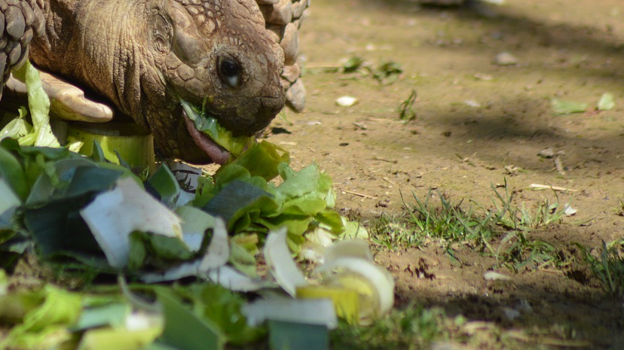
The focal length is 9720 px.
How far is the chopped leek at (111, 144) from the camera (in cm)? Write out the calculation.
Edges: (68, 124), (155, 158)
Real span ~ 5.7 cm
Apparent span = sqrt((155 - 68)**2 + (158 - 124)**2) = 93 px
Distance from the camera = focal length * real span / apparent span = 9720 * 5.7 / 93 = 595.7 cm
